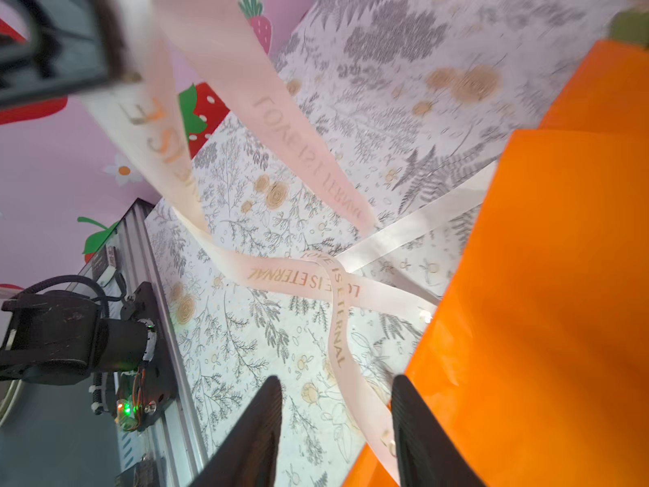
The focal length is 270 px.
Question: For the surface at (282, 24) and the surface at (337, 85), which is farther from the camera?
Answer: the surface at (282, 24)

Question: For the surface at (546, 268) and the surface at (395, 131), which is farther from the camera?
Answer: the surface at (395, 131)

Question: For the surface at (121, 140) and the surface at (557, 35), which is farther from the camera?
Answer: the surface at (557, 35)

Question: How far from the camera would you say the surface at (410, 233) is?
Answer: 26.4 centimeters

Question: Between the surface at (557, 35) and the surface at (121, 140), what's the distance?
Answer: 36.5 centimeters

